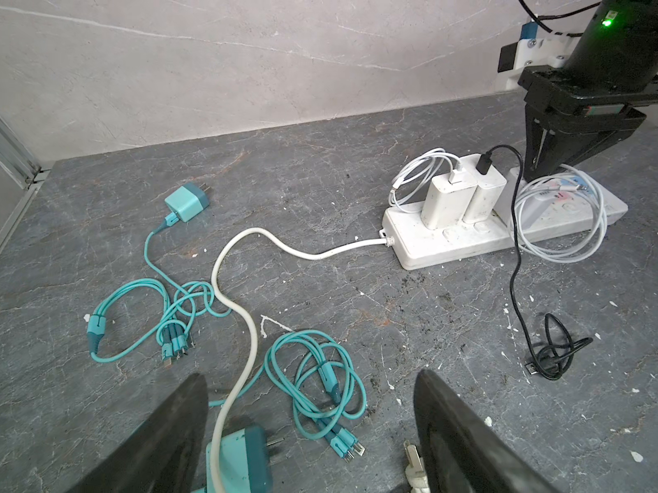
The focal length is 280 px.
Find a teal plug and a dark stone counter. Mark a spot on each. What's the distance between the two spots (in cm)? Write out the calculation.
Teal plug: at (246, 456), depth ≈ 21.3 cm
Dark stone counter: at (343, 141), depth ≈ 51.5 cm
Offset across the image ≈ 34.3 cm
Depth offset = 51.5 - 21.3 = 30.2 cm
Total distance = √(offset across the image² + depth offset²) = √(34.3² + 30.2²) = 45.7 cm
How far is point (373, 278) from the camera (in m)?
0.338
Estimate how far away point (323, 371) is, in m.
0.264
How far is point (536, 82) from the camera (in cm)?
23.8
